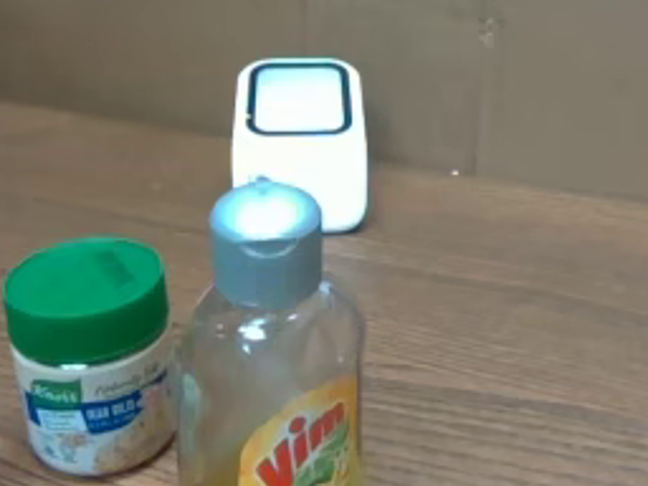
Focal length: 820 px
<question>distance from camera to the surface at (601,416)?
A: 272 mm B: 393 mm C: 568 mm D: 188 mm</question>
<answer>B</answer>
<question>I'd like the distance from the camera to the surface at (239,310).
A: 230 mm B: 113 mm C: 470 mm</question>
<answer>A</answer>
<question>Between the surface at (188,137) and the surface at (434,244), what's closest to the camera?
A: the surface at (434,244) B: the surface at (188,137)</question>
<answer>A</answer>
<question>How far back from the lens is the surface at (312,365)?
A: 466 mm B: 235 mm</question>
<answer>B</answer>
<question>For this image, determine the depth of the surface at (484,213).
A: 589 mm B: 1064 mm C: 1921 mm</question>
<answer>A</answer>
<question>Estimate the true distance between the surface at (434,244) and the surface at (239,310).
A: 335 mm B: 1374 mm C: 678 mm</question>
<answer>A</answer>
